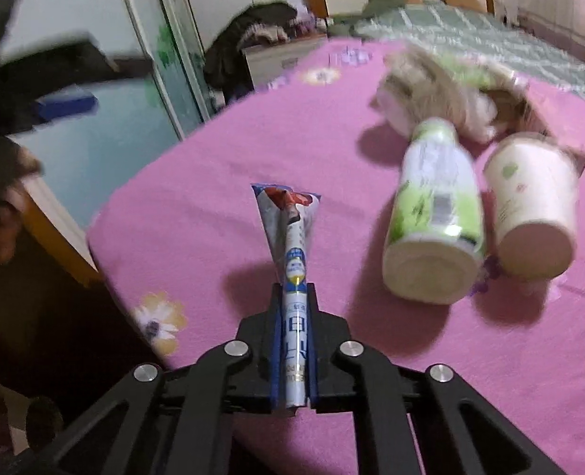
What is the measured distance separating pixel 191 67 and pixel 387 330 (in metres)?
1.65

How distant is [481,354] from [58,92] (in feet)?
0.83

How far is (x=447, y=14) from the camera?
56.37 inches

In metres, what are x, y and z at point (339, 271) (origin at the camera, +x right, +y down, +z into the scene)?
(0.029, 0.021, 0.176)

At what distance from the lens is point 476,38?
1.17 m

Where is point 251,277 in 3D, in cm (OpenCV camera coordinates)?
(-2.6, 2.6, 18.5)

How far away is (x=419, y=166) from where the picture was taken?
149 mm

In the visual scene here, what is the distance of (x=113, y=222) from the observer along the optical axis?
0.827 ft

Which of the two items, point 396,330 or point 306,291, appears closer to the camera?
point 306,291

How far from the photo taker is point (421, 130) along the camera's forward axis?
199 millimetres

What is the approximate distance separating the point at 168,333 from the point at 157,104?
2.783 feet

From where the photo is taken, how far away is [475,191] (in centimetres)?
13.4

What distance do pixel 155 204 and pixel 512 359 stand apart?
0.31 m

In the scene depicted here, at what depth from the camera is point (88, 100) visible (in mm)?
187

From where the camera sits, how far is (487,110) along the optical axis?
19.2 centimetres

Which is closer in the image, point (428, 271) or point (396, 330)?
point (428, 271)

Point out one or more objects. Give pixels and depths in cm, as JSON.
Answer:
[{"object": "pink-clothed counter", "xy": [210, 178], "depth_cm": 26.5}, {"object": "flat foil wrapper", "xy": [289, 234], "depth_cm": 12.3}]
